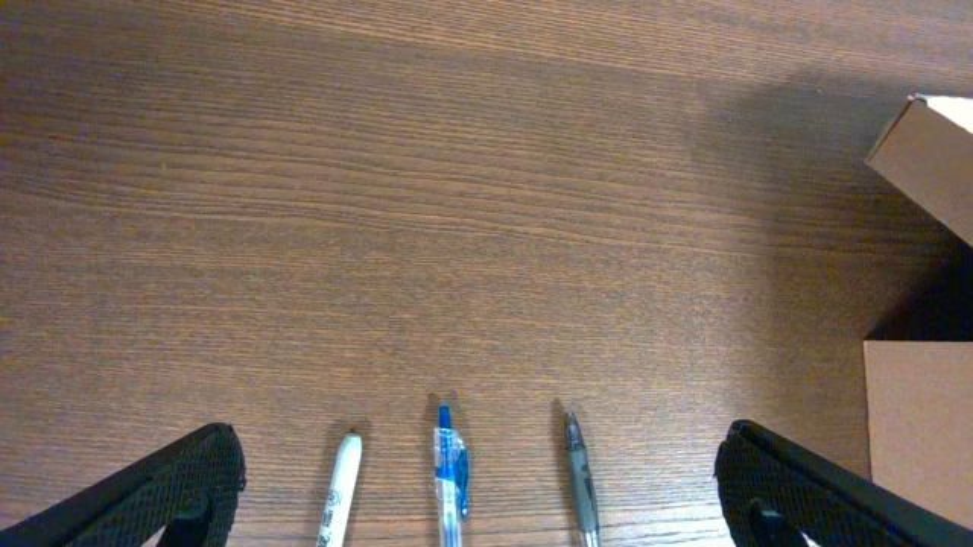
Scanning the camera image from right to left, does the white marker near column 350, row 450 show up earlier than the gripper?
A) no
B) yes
A) no
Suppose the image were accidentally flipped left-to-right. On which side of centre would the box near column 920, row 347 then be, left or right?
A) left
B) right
A) left
